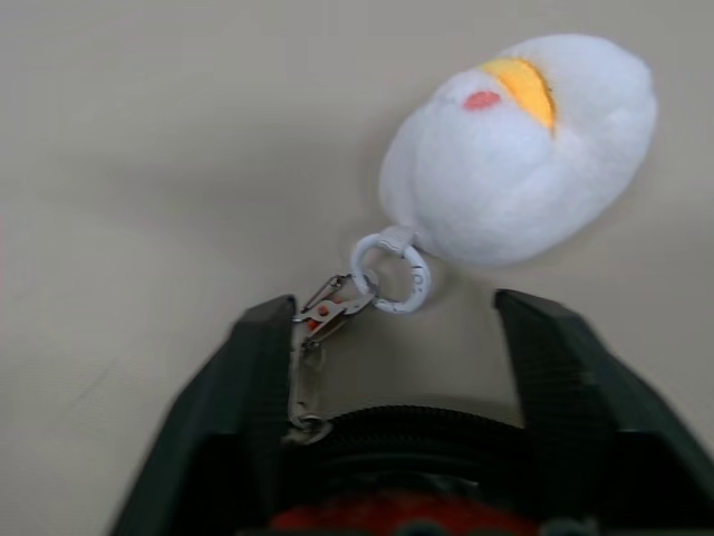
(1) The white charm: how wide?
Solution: about 6.1 cm
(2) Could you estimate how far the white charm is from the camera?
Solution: about 8.7 cm
